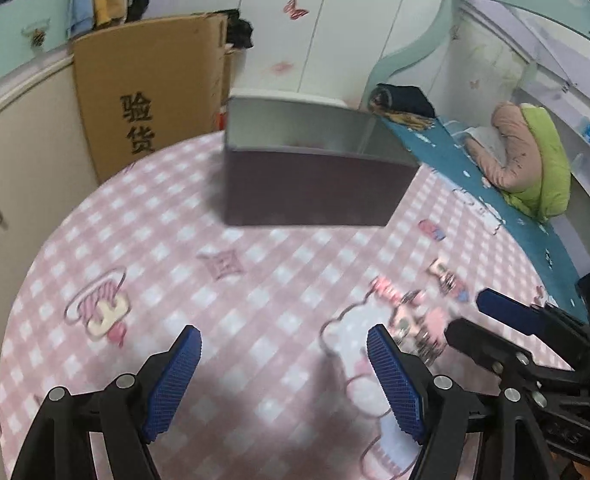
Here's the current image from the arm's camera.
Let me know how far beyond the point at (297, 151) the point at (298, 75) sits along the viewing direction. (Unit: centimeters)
113.8

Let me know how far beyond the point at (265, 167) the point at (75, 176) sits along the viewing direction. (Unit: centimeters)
48.9

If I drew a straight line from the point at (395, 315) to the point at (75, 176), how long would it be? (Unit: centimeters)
97.9

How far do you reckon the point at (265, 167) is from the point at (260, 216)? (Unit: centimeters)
4.4

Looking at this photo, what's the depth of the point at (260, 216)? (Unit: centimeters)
19.3

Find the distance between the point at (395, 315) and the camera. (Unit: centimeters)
17.4

